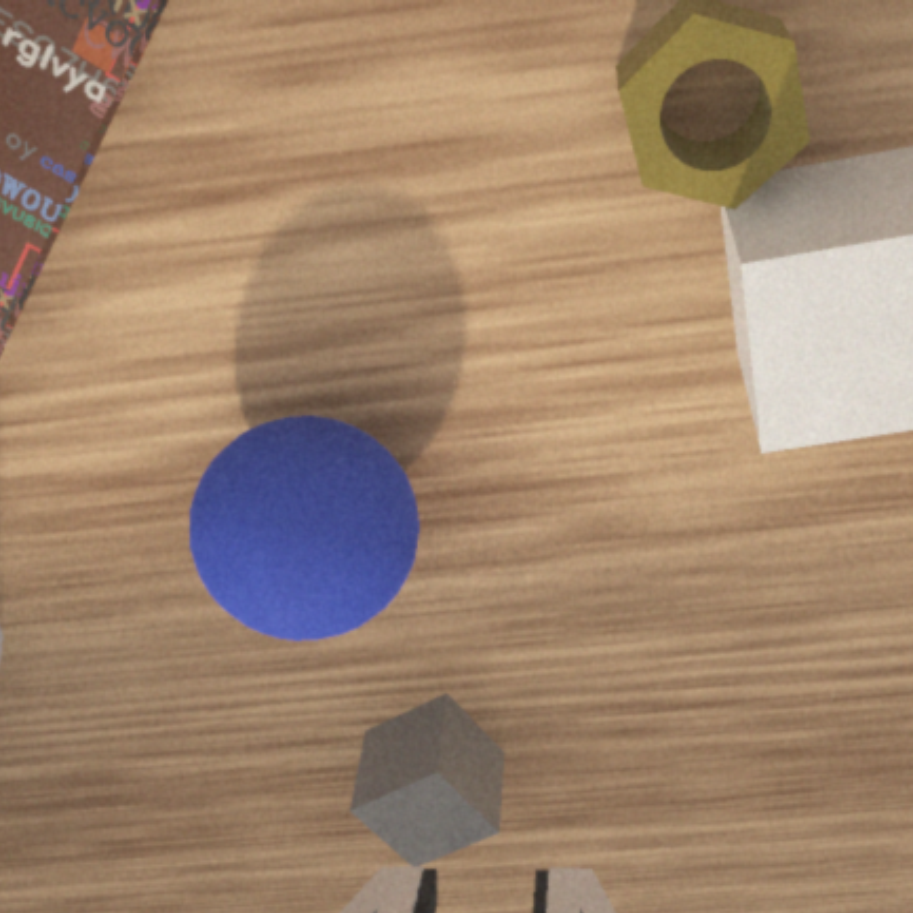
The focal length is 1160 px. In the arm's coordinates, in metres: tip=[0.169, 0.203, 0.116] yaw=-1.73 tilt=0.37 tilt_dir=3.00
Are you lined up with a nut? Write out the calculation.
Nut: pixel (743, 148)
Where the gripper would land: (522, 378)
Error right in the image ≈ 0.036 m
Error up in the image ≈ 0.045 m
Image right, in the arm's axes = (cos(yaw), sin(yaw)) = (cos(-1.73), sin(-1.73)) = (-0.159, -0.987)
Image up, in the arm's axes = (-sin(yaw), cos(yaw)) = (0.987, -0.159)
Move = error right · image right + error up · image up = 0.036 · (-0.159, -0.987) + 0.045 · (0.987, -0.159) = (0.039, -0.043) m
Target = tip + move = (0.169, 0.203) + (0.039, -0.043) = (0.208, 0.160) m
Length of the move = √(0.039² + (-0.043)²) = 0.058 m
Lined up (within 0.02 m)? 0.058 ≥ 0.02, so no
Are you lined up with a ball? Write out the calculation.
Ball: pixel (304, 528)
Where the gripper would land: (522, 378)
Error right in the image ≈ -0.033 m
Error up in the image ≈ -0.007 m
Image right, in the arm's axes = (cos(yaw), sin(yaw)) = (cos(-1.73), sin(-1.73)) = (-0.159, -0.987)
Image up, in the arm's axes = (-sin(yaw), cos(yaw)) = (0.987, -0.159)
Move = error right · image right + error up · image up = -0.033 · (-0.159, -0.987) + (-0.007) · (0.987, -0.159) = (-0.002, 0.034) m
Target = tip + move = (0.169, 0.203) + (-0.002, 0.034) = (0.167, 0.237) m
Length of the move = √((-0.002)² + 0.034²) = 0.034 m
Lined up (within 0.02 m)? 0.034 ≥ 0.02, so no
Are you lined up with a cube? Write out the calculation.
Cube: pixel (852, 300)
Where the gripper would land: (522, 378)
Error right in the image ≈ 0.050 m
Error up in the image ≈ 0.031 m
Image right, in the arm's axes = (cos(yaw), sin(yaw)) = (cos(-1.73), sin(-1.73)) = (-0.159, -0.987)
Image up, in the arm's axes = (-sin(yaw), cos(yaw)) = (0.987, -0.159)
Move = error right · image right + error up · image up = 0.050 · (-0.159, -0.987) + 0.031 · (0.987, -0.159) = (0.023, -0.054) m
Target = tip + move = (0.169, 0.203) + (0.023, -0.054) = (0.192, 0.149) m
Length of the move = √(0.023² + (-0.054)²) = 0.059 m
Lined up (within 0.02 m)? 0.059 ≥ 0.02, so no
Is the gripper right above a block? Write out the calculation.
Block: pixel (429, 781)
Where the gripper would land: (522, 378)
Error right in the image ≈ -0.020 m
Error up in the image ≈ -0.082 m
Image right, in the arm's axes = (cos(yaw), sin(yaw)) = (cos(-1.73), sin(-1.73)) = (-0.159, -0.987)
Image up, in the arm's axes = (-sin(yaw), cos(yaw)) = (0.987, -0.159)
Move = error right · image right + error up · image up = -0.020 · (-0.159, -0.987) + (-0.082) · (0.987, -0.159) = (-0.078, 0.033) m
Target = tip + move = (0.169, 0.203) + (-0.078, 0.033) = (0.091, 0.236) m
Length of the move = √((-0.078)² + 0.033²) = 0.085 m
Lined up (within 0.02 m)? 0.085 ≥ 0.02, so no
